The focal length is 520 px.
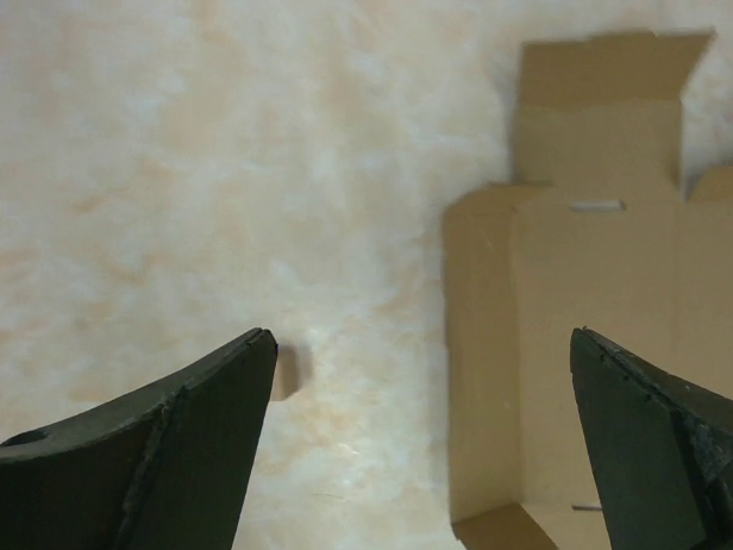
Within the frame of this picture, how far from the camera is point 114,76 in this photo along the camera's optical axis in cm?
35.7

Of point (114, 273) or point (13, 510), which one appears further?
point (114, 273)

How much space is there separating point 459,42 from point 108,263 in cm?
27.2

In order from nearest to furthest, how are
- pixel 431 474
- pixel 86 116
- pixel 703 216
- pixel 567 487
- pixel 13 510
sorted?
pixel 13 510 < pixel 703 216 < pixel 567 487 < pixel 431 474 < pixel 86 116

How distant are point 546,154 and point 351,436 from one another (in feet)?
0.687

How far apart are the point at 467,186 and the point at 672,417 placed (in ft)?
0.754

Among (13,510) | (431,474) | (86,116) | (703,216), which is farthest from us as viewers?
(86,116)

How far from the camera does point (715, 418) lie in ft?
0.260

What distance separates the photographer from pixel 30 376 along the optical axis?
392mm

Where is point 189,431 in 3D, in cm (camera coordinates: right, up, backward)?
(-3.2, -2.9, -9.9)

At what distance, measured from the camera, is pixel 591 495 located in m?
0.290

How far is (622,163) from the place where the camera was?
274 mm

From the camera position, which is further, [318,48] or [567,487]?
[318,48]

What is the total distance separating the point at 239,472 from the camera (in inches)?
4.90

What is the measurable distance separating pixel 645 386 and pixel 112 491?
0.093 meters

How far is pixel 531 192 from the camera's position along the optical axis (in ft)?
0.942

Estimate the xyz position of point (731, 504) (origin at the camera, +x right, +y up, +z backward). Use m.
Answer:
(0.050, -0.032, -0.066)

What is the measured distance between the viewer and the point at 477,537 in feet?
0.885

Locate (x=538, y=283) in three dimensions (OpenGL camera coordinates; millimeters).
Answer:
(100, -5, -291)

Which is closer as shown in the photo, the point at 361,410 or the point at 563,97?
the point at 563,97

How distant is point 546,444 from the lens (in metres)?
0.295

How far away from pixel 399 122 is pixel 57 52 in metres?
0.242

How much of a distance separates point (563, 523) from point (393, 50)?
0.984 feet
